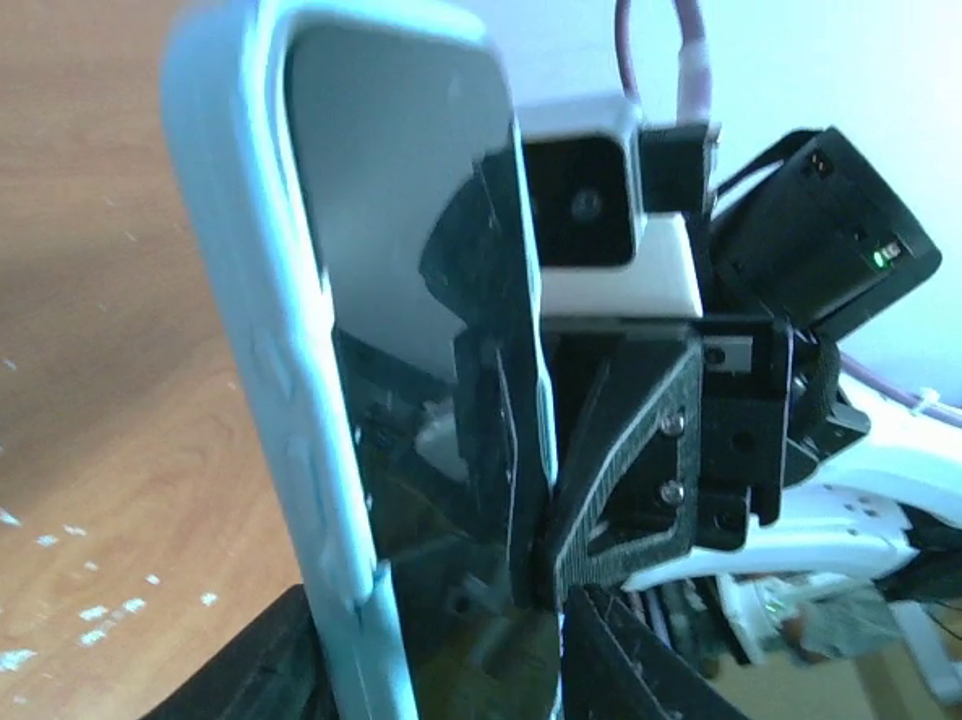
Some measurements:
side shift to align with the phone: left by 1 cm
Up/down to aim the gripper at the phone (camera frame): up
